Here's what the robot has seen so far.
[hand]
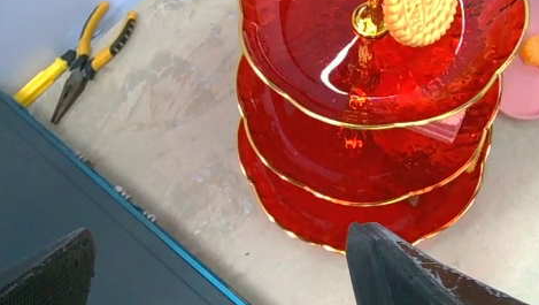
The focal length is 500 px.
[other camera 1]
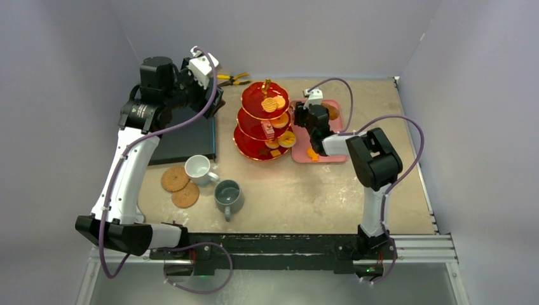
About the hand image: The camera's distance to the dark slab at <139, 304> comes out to 0.454m.
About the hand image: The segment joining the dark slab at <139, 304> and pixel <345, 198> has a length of 0.232m.
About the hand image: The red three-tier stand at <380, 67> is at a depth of 0.278m.
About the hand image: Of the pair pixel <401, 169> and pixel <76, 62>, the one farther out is pixel <76, 62>.
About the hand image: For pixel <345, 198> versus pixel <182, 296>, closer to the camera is pixel <345, 198>.
